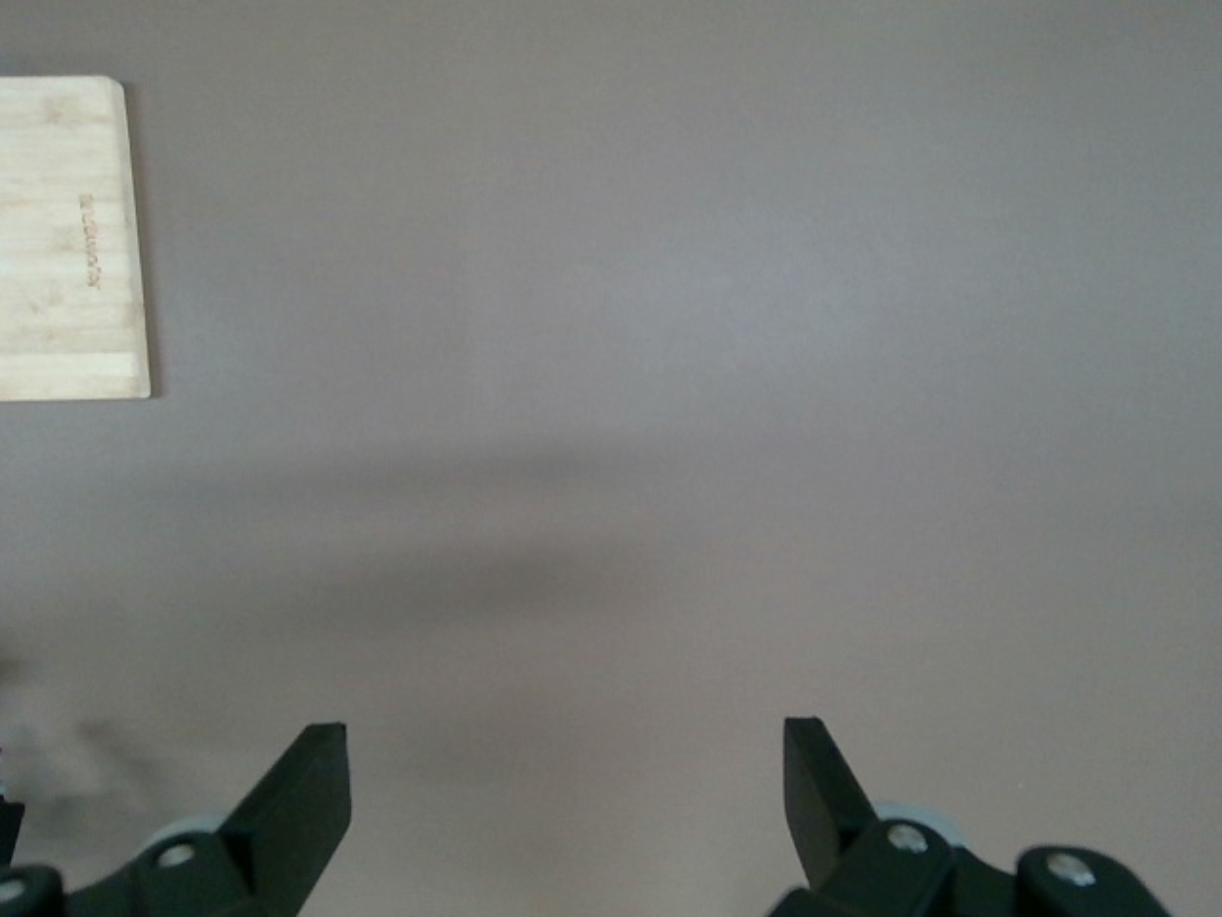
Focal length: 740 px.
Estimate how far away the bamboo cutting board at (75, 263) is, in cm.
55.3
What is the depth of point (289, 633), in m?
0.613
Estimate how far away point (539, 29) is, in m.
0.550
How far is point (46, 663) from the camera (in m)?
0.621
